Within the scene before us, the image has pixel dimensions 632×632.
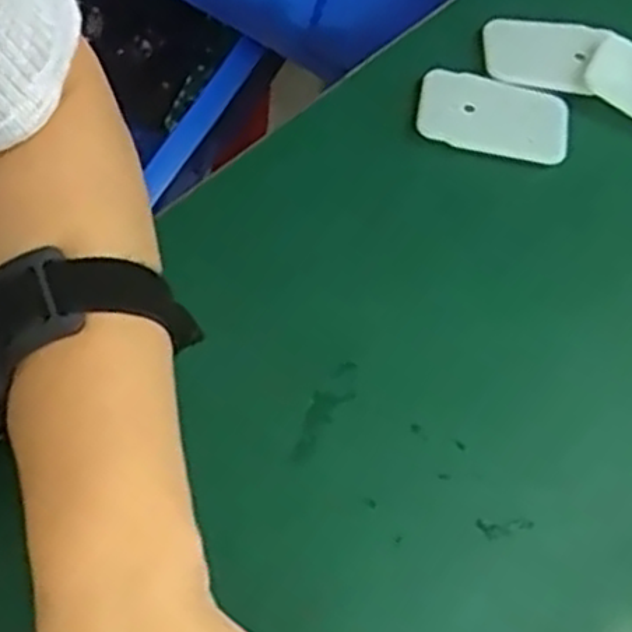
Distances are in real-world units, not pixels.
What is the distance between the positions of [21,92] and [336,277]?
163 mm

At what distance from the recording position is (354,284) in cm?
40.3

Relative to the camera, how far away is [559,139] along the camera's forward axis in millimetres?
448

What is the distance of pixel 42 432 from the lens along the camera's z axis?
0.948 ft

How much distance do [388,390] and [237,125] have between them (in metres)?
0.350

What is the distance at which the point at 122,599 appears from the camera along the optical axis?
0.265m

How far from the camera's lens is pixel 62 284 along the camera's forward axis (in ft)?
0.984

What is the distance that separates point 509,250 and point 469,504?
0.376 ft

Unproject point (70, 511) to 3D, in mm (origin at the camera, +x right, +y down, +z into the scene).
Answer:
(-73, 58, 273)

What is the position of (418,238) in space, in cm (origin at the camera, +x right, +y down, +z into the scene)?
(4.3, -3.5, 41.8)

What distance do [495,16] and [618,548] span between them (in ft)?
0.853

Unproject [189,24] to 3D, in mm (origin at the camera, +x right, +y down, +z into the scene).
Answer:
(-97, -224, 689)

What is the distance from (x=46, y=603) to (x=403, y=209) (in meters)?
0.236

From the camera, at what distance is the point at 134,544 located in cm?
27.5

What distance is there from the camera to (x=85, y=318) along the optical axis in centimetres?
29.5

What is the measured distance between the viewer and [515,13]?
0.477 metres

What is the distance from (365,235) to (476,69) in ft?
0.375

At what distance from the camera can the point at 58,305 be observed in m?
0.293
